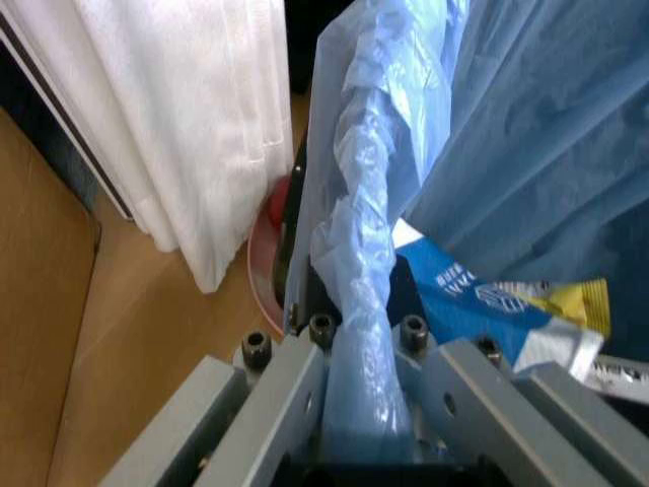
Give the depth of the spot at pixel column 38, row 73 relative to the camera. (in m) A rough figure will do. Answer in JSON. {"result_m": 0.27}
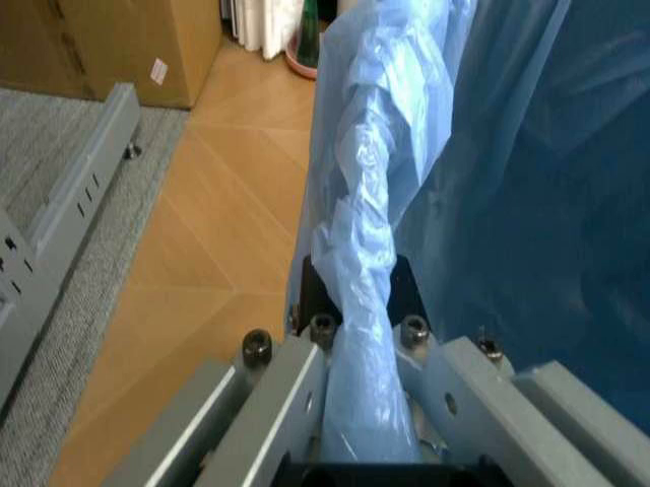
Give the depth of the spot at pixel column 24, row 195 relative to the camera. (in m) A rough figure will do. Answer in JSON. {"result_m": 0.67}
